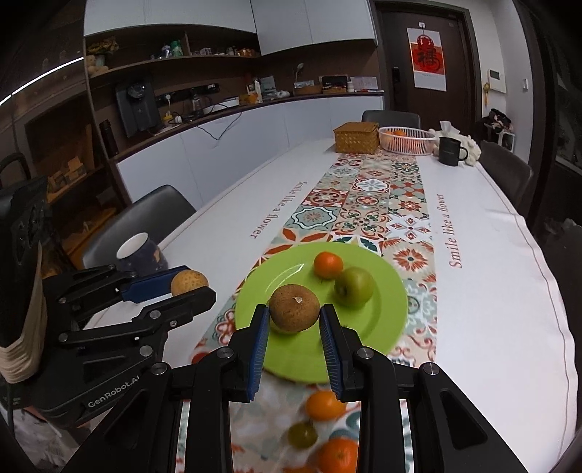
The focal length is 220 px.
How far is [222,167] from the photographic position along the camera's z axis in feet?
4.188

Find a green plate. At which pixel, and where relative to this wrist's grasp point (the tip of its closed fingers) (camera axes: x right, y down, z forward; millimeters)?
[385, 313], offset (108, 39, 118)

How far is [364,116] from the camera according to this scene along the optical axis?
44.98 inches

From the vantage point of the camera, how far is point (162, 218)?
0.549 m

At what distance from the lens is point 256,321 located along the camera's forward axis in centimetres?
10.0

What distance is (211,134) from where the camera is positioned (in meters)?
1.138

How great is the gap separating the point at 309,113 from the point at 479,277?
1937 millimetres

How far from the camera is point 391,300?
0.256 meters

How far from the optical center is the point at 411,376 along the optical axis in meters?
0.063

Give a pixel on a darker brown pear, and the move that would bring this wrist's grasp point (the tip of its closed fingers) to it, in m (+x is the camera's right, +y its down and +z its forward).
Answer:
(294, 307), offset (-0.001, -0.008, -0.021)

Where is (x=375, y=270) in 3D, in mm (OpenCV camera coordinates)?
(114, 28, 300)

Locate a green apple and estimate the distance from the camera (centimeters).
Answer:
(355,286), 25.0 centimeters

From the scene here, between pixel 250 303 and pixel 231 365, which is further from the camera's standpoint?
pixel 250 303

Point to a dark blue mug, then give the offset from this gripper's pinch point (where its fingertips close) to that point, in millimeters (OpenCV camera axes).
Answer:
(141, 254), offset (-273, -29, 202)

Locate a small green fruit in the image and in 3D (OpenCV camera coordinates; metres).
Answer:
[303,434], at (0.008, 0.164, 0.150)

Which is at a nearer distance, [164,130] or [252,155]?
[164,130]

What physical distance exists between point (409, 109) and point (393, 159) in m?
1.644

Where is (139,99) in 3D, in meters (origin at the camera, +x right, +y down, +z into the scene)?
(-0.965, -0.943, 0.906)

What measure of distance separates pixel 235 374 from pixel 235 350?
1.2 centimetres

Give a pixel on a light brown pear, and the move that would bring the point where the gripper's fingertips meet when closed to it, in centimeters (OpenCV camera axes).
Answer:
[189, 281], offset (-7.4, -1.5, 1.5)

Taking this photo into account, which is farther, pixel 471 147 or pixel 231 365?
pixel 471 147

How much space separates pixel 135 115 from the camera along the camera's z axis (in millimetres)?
933

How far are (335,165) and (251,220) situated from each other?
38.8cm
